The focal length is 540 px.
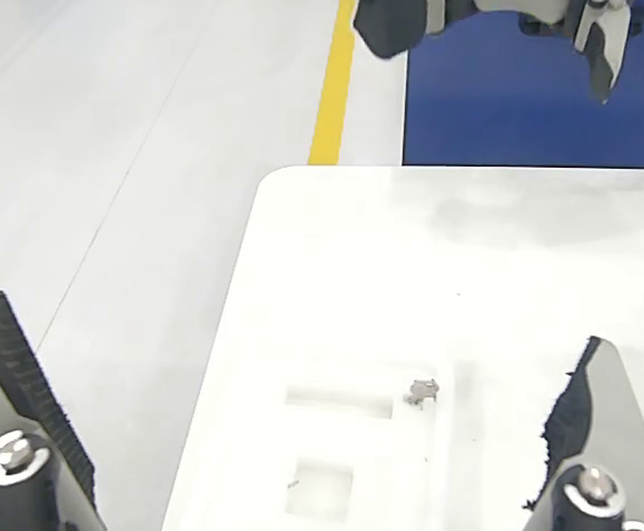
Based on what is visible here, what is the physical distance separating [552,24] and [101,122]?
6.601ft

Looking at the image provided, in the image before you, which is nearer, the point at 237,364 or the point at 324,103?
the point at 237,364

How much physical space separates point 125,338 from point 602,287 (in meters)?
1.11

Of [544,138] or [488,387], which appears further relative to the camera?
[544,138]

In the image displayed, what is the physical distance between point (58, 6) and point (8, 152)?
135.5 centimetres

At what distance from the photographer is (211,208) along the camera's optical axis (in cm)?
165.2

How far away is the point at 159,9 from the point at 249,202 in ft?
5.28

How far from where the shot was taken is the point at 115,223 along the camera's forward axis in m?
1.64

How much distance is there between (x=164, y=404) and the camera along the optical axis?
119.5 cm

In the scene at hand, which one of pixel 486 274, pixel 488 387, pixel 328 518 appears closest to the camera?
pixel 328 518

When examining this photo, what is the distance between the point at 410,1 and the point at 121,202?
5.098 feet

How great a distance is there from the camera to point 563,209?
0.68m

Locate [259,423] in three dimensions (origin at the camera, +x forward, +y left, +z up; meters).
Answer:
(0.458, 0.055, -0.139)

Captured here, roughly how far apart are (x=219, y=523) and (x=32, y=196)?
1684 mm

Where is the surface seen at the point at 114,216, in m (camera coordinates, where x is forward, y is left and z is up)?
(1.657, 0.649, 0.154)

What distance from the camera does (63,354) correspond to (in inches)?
51.46

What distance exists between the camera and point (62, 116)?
209.3 cm

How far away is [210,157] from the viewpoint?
183.3cm

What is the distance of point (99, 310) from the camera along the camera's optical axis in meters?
1.40

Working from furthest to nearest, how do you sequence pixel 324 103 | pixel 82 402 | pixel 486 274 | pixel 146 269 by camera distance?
pixel 324 103
pixel 146 269
pixel 82 402
pixel 486 274

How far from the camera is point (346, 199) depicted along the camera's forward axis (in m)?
0.71

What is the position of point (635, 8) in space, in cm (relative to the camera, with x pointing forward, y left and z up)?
(63.8, -36.5, 30.0)

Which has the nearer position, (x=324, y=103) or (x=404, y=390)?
(x=404, y=390)
